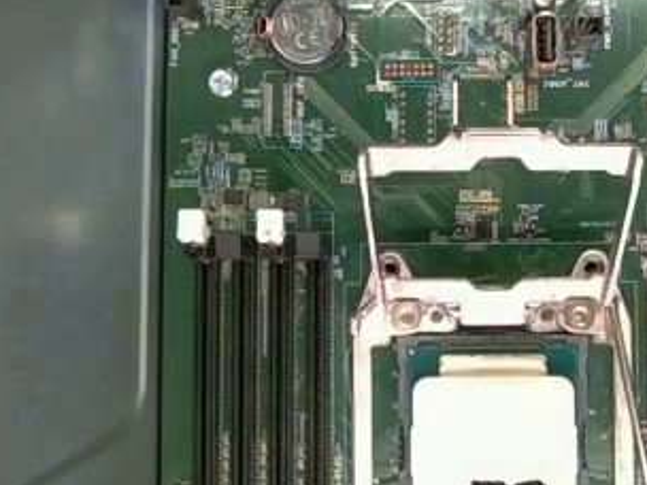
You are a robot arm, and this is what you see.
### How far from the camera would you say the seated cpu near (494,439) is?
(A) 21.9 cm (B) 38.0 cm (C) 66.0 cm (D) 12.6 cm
(A) 21.9 cm

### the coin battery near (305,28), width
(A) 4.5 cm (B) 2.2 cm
(B) 2.2 cm

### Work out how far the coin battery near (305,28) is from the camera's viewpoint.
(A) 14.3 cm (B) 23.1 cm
(B) 23.1 cm

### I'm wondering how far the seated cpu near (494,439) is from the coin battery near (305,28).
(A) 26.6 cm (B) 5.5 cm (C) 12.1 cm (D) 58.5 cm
(C) 12.1 cm

